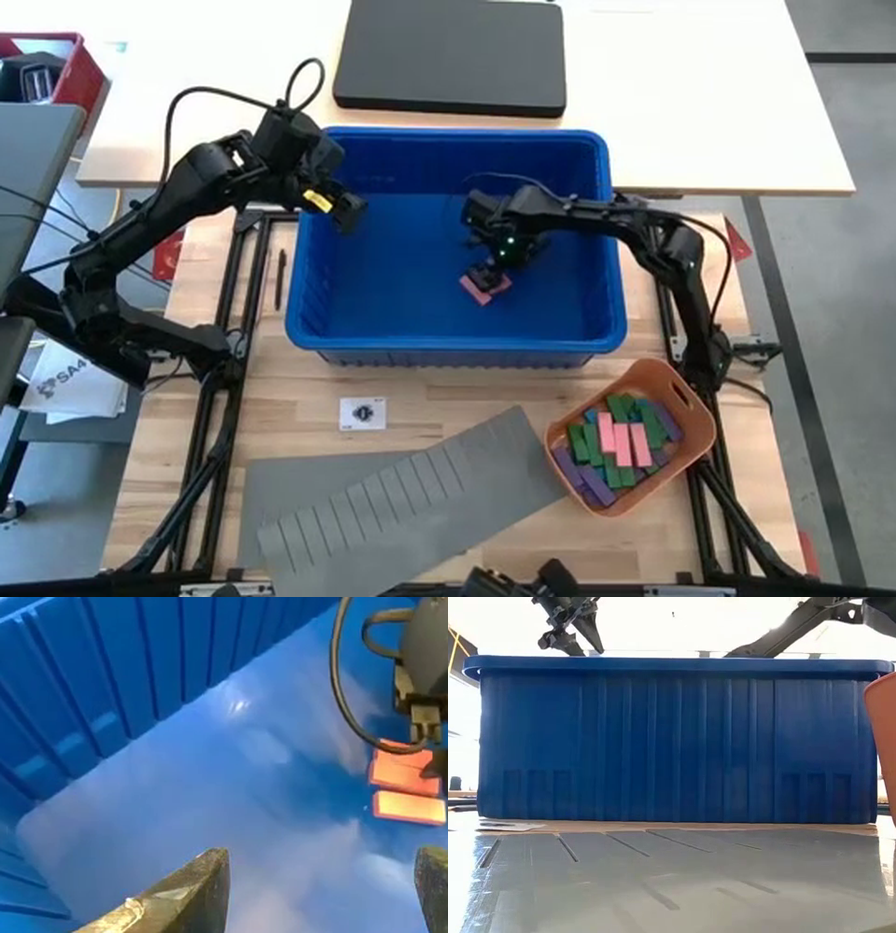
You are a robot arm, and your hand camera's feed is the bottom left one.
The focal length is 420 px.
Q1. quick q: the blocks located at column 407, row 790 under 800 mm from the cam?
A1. yes

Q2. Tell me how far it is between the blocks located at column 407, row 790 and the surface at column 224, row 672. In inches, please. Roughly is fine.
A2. about 7 in

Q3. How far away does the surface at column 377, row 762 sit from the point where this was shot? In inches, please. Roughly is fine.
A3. about 13 in

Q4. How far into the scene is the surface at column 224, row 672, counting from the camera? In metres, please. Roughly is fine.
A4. about 0.37 m

